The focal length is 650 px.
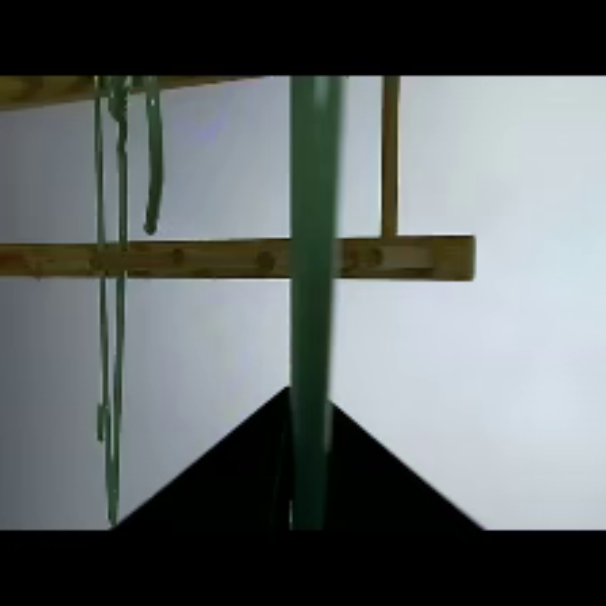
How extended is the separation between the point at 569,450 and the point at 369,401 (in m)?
0.09

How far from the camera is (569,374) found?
0.925 feet

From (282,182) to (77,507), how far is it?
0.25 meters

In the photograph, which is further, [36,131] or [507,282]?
[36,131]

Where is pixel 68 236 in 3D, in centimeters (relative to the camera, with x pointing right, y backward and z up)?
(-13.4, -40.9, 4.8)

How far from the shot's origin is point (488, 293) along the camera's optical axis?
0.29m

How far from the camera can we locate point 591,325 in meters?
0.28

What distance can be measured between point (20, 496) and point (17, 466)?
0.067ft

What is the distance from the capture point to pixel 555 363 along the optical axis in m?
0.28

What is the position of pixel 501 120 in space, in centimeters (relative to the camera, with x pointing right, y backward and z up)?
(9.7, -28.8, 8.6)

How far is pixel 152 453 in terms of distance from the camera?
386mm

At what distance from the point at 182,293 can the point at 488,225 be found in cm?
17.0

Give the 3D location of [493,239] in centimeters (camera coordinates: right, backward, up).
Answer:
(9.5, -29.2, 3.3)

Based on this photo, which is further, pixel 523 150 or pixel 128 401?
pixel 128 401

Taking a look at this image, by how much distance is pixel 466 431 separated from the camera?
303 millimetres

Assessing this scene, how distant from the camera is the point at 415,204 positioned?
1.006ft

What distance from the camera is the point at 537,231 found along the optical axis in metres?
0.28

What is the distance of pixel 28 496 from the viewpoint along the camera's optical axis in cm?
43.8

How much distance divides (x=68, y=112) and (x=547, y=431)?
32.7cm

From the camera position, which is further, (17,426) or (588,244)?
(17,426)

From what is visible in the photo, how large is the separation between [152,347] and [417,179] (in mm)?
180
